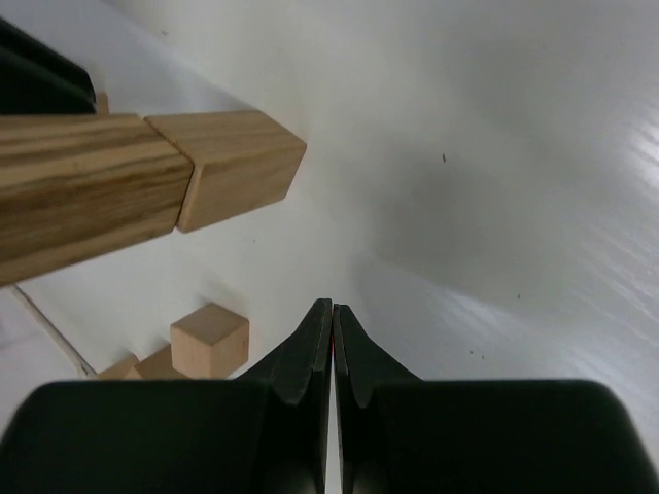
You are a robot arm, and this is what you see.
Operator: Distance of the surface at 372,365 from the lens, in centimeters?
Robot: The depth of the surface at 372,365 is 8.5 centimetres.
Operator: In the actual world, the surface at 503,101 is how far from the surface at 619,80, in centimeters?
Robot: The distance from the surface at 503,101 to the surface at 619,80 is 3.1 centimetres.
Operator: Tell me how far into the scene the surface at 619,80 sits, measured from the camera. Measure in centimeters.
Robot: The estimated depth of the surface at 619,80 from the camera is 11.4 centimetres.
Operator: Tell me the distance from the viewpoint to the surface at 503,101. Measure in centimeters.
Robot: The camera's distance to the surface at 503,101 comes out to 13.0 centimetres.
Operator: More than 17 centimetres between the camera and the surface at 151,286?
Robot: Yes
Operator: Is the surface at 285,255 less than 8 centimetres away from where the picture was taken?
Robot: No
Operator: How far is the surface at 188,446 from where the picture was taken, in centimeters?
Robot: The surface at 188,446 appears at a camera distance of 3.0 centimetres.
